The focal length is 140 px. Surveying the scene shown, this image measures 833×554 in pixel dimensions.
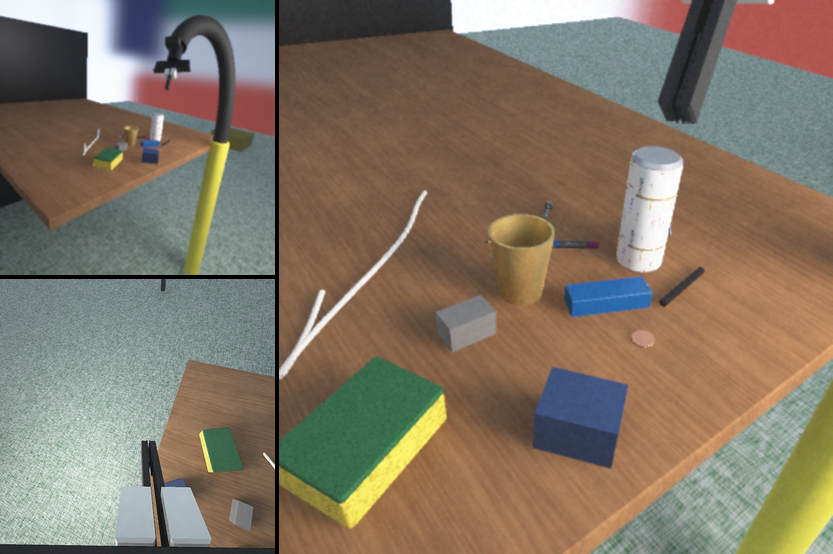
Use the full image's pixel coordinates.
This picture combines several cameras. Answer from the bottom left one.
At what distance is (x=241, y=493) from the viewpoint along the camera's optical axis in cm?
33.8

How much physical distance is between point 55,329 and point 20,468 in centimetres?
193.8

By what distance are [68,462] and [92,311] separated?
2.168 m

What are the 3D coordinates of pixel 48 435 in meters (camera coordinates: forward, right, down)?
(1.407, -0.893, 0.189)

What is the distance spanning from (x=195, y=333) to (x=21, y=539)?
8.554ft

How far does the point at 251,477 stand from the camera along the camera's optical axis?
349 millimetres

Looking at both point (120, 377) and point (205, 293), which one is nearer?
point (120, 377)

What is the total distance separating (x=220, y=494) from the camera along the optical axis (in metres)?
0.343

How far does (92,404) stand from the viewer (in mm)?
1485

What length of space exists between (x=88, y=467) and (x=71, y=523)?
1.354 ft

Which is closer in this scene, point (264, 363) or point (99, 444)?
point (99, 444)

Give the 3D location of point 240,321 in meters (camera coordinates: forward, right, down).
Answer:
(1.703, 1.247, -1.152)

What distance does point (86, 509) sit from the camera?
1.112m

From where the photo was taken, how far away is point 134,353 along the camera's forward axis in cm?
169.7

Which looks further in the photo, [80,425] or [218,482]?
[80,425]

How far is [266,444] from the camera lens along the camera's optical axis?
0.373 m

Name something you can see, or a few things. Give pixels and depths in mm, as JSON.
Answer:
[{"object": "block", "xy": [241, 514], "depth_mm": 301}, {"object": "sponge", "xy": [220, 450], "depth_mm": 346}]

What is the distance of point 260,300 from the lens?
1.805 meters
